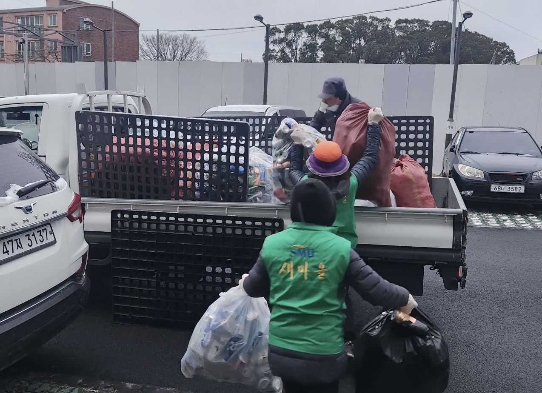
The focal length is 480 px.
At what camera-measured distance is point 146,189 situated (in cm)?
412

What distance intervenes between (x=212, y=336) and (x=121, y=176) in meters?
2.10

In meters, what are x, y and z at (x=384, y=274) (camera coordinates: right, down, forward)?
(0.82, 0.57, 3.50)

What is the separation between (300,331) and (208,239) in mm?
1758

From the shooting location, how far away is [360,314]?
456 cm

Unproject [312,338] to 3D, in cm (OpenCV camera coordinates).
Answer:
(19, 63, 216)

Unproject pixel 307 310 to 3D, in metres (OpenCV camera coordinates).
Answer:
(0.16, 0.51, 2.17)

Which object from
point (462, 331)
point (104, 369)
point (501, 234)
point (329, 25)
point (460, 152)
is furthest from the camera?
point (329, 25)

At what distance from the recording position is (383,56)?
105 ft

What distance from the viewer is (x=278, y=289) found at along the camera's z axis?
88.5 inches

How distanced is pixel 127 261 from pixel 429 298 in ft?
9.96

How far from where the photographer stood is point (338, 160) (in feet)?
9.59

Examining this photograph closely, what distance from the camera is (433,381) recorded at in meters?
2.46

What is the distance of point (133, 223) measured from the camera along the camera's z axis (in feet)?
13.0

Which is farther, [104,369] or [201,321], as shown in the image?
[104,369]

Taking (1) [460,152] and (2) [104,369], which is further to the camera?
(1) [460,152]

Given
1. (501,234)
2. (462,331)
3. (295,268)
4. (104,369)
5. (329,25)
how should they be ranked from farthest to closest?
(329,25) → (501,234) → (462,331) → (104,369) → (295,268)

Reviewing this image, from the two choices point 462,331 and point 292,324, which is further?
point 462,331

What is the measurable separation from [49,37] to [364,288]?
60.8 metres

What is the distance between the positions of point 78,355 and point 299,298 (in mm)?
2395

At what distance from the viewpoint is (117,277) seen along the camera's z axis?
409 centimetres

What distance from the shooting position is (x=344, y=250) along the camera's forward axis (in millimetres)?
2168

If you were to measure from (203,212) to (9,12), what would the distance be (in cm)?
6780
